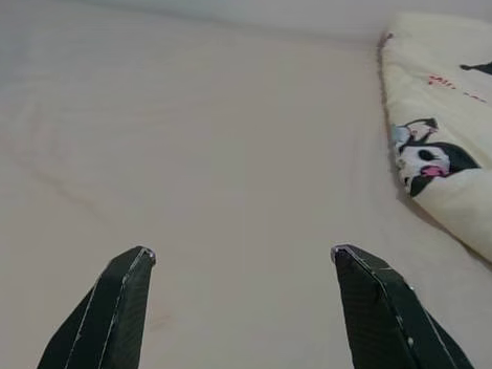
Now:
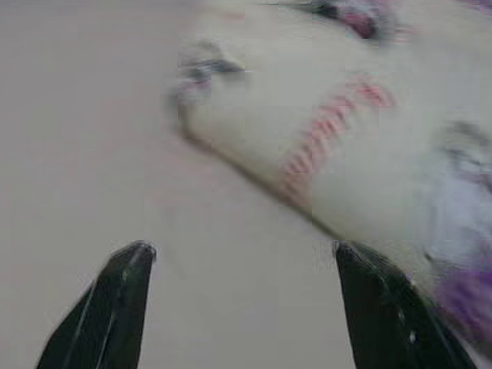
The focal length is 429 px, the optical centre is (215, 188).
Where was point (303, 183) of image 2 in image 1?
out of view
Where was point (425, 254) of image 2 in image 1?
out of view
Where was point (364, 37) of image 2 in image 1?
out of view
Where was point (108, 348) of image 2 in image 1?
on the gripper
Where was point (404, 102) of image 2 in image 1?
out of view
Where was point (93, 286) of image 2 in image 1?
on the gripper
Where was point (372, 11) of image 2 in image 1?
out of view
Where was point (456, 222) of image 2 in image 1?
out of view
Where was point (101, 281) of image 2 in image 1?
on the gripper
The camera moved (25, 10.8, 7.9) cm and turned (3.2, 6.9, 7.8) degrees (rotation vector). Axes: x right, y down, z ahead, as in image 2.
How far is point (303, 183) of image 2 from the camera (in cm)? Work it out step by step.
Match in image 1: out of view, so can't triangulate
Depth ≈ 41.6 cm
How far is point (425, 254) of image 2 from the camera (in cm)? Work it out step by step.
Match in image 1: out of view, so can't triangulate
Depth ≈ 33.7 cm
